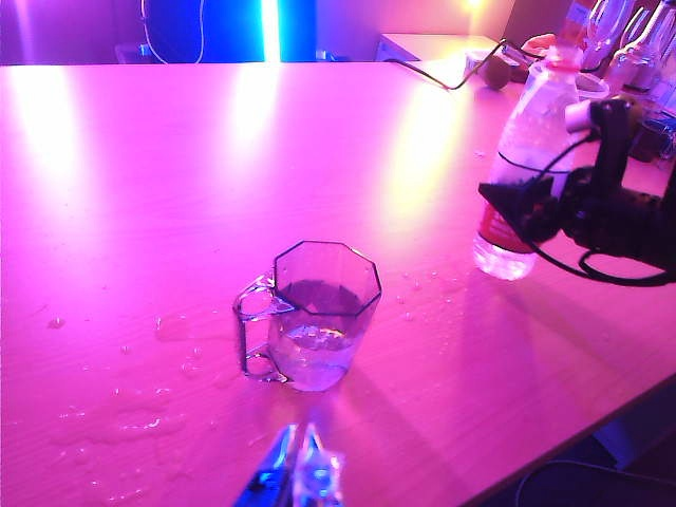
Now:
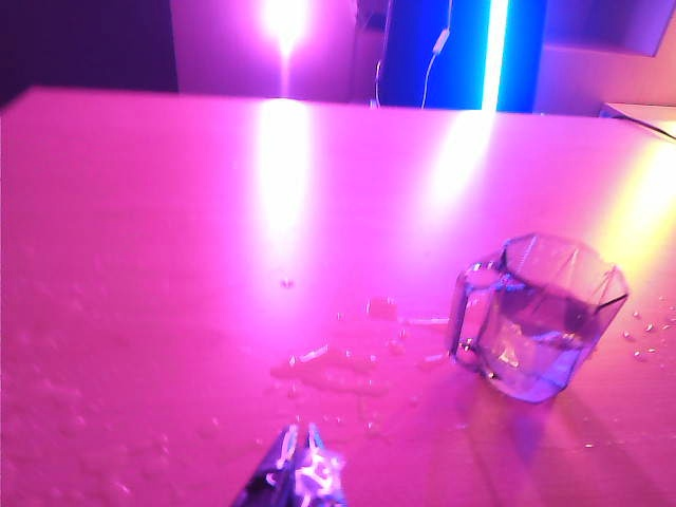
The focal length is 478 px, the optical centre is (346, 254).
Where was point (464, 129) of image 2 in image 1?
[249, 86]
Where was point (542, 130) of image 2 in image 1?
[321, 83]
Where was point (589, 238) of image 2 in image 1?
[367, 201]
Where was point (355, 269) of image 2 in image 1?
[138, 287]
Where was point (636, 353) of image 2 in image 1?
[406, 314]
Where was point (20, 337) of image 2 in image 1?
out of view
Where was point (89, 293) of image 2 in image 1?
out of view
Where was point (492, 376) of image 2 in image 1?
[285, 380]
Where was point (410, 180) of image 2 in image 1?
[191, 161]
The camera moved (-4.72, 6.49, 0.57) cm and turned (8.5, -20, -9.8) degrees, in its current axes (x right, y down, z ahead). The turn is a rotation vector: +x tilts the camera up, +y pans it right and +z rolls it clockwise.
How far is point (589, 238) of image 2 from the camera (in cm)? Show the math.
In image 1: (367, 201)
Lens distortion: small
Corrected for the turn = (367, 201) rotated by (-8.5, 20, 9.8) degrees = (546, 291)
Disparity in y = 291 - 238 = 53 px
Pixels from centre = 291 - 254 = 37 px
Depth = (focal length · move down - pixels from centre · move ahead) / disparity = (478 · 6.49 - 37 · 0.57) / 53 = (3102.22 - 21.09) / 53 = 3081.13 / 53 = 58.1 cm
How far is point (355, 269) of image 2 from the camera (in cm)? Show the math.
In image 1: (138, 287)
Lens distortion: small
Corrected for the turn = (138, 287) rotated by (-8.5, 20, 9.8) degrees = (306, 334)
Disparity in y = 334 - 269 = 65 px
Pixels from centre = 334 - 254 = 80 px
Depth = (focal length · move down - pixels from centre · move ahead) / disparity = (478 · 6.49 - 80 · 0.57) / 65 = (3102.22 - 45.6) / 65 = 3056.62 / 65 = 47.0 cm
